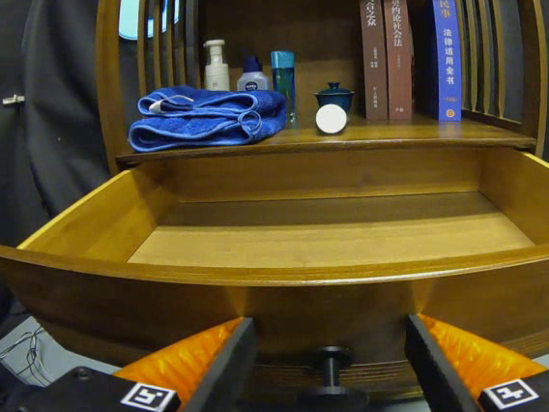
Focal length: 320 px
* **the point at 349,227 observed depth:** 38.0 centimeters
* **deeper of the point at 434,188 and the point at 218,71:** the point at 218,71
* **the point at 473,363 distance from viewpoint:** 8.0 centimeters
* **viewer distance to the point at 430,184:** 42.9 centimeters
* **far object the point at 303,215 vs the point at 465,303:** the point at 303,215
